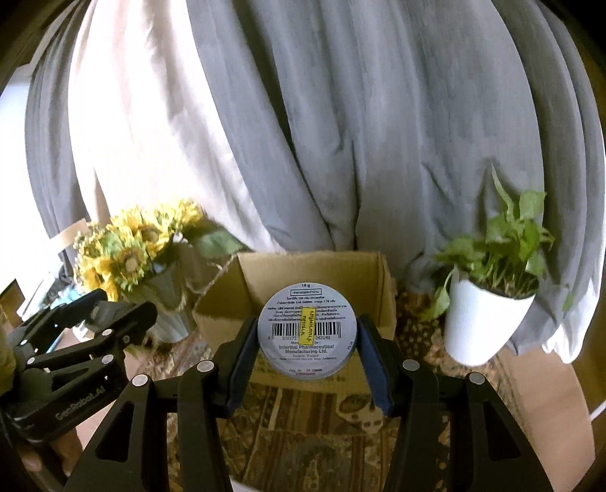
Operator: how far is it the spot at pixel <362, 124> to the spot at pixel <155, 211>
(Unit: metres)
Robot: Roughly 0.365 metres in a straight line.
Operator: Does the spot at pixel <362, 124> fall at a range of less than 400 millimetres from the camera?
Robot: yes
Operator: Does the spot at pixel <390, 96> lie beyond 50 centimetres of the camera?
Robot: no
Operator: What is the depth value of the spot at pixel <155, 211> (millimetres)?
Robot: The depth is 327 millimetres.
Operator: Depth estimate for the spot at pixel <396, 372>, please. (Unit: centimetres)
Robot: Its depth is about 7.1 centimetres.
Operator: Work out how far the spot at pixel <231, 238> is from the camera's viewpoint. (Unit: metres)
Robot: The depth is 0.418 metres.
